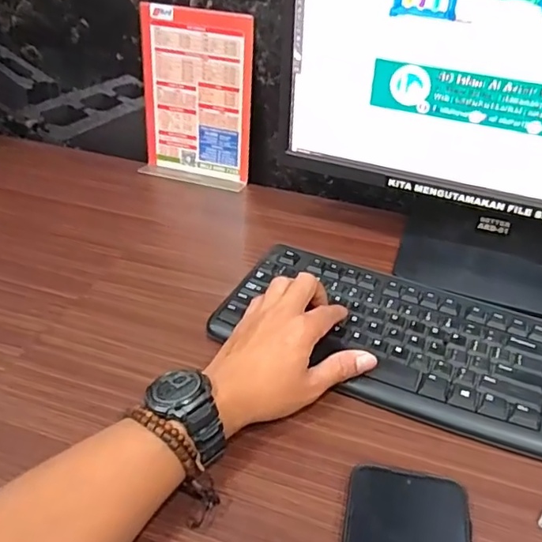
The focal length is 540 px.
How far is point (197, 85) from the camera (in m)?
0.672
